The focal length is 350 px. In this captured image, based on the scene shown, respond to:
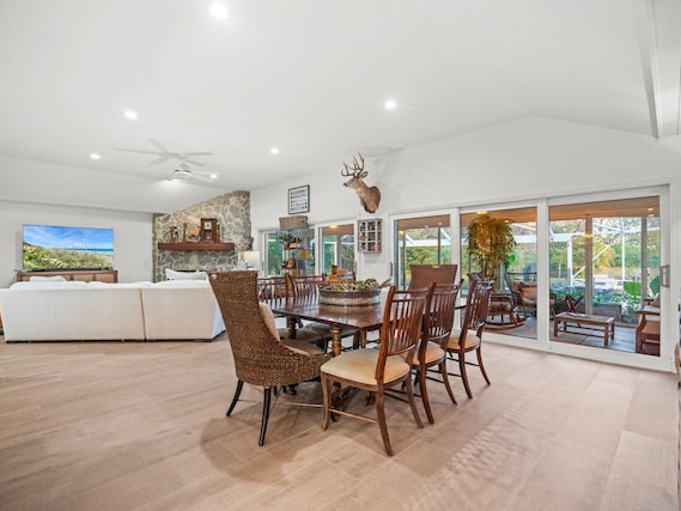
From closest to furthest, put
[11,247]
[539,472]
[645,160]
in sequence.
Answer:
[539,472] → [645,160] → [11,247]

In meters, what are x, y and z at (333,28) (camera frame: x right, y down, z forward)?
(-0.06, -1.71, 2.65)

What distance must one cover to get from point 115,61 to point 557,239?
198 inches

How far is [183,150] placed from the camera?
5.62 m

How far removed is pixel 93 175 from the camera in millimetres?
6665

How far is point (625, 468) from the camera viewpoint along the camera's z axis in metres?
1.99

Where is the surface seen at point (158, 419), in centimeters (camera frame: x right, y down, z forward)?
(-129, 116, 247)

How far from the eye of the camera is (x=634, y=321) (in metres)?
3.93

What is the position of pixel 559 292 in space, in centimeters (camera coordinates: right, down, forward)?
(265, 45, 436)

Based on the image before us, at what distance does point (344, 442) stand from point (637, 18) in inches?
122

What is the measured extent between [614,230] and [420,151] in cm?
260

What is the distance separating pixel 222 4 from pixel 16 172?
6091 mm

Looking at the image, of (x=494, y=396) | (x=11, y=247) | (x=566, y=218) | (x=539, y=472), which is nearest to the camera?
(x=539, y=472)

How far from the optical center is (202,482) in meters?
1.79

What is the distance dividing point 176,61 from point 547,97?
11.7ft

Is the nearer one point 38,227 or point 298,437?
point 298,437

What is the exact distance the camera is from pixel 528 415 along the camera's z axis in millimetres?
2597

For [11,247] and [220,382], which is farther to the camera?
[11,247]

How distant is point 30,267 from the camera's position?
6.89 meters

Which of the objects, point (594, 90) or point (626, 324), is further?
point (626, 324)

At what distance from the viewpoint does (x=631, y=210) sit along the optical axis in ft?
12.7

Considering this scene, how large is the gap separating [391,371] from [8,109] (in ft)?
17.1

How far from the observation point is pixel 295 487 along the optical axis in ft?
5.79
